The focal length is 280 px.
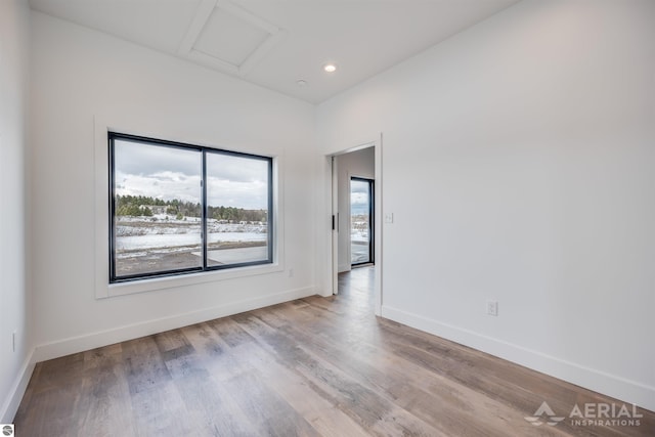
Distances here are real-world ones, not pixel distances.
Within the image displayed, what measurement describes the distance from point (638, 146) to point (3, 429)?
13.3ft

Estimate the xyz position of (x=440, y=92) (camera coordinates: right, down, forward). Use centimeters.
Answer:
(114, -126, 279)

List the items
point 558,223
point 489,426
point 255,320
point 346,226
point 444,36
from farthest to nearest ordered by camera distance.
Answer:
point 346,226 → point 255,320 → point 444,36 → point 558,223 → point 489,426

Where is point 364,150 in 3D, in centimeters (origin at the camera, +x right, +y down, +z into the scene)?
(86, -155, 636)

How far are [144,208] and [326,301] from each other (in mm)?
2556

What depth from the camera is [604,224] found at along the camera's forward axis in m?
1.90

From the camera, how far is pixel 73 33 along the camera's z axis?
2.50 meters

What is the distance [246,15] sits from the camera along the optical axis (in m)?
2.42

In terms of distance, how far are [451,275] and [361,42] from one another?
8.14 ft

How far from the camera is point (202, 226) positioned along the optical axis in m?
3.39

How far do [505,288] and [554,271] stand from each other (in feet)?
1.26

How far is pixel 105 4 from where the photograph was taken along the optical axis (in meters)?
2.30

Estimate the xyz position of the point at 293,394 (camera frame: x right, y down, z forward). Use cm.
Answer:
(-24, 122, 192)

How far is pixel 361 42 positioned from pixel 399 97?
721 millimetres

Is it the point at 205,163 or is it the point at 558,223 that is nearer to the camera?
the point at 558,223

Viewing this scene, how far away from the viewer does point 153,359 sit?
239 centimetres

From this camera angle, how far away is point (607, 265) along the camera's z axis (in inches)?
74.5

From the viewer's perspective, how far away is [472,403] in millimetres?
1810

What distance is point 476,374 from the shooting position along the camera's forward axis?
215 cm

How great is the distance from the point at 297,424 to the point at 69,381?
1.81 meters

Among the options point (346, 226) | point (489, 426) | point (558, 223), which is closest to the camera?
point (489, 426)

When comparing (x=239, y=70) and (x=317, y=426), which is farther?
(x=239, y=70)

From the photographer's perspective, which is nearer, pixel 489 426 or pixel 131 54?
pixel 489 426
